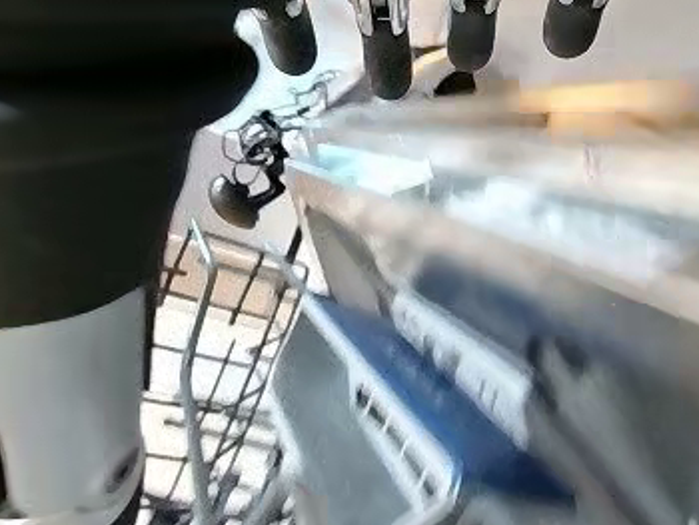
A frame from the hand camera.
[INFO] distance camera to pixel (668, 396): 18.4 cm.
[INFO] camera range to pixel (222, 16): 6.1 cm.
[INFO] distant one of pixel (644, 442), pixel (18, 78): Pixel (644, 442).
